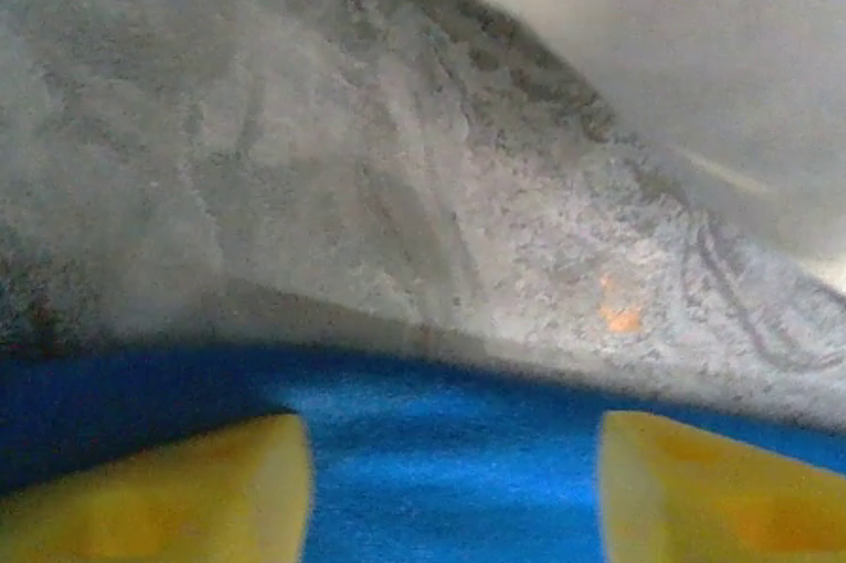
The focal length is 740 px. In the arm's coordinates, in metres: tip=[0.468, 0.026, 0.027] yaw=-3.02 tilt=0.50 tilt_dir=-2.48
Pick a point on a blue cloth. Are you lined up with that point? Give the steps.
Blue cloth: pixel (449, 533)
Spot straight below the gripper: (416, 415)
Offset right in the picture ≈ 0.006 m
Offset up in the picture ≈ -0.023 m
Picture right, in the arm's axes = (cos(yaw), sin(yaw)) = (cos(-3.02), sin(-3.02)) = (-0.993, -0.121)
Picture up, in the arm's axes = (-sin(yaw), cos(yaw)) = (0.121, -0.993)
Move = offset right · picture right + offset up · picture up = 0.006 · (-0.993, -0.121) + (-0.023) · (0.121, -0.993) = (-0.009, 0.022) m
Target = tip + move = (0.468, 0.026) + (-0.009, 0.022) = (0.459, 0.048) m
Length of the move = √((-0.009)² + 0.022²) = 0.024 m
Lined up (within 0.02 m)? 0.024 ≥ 0.02, so no
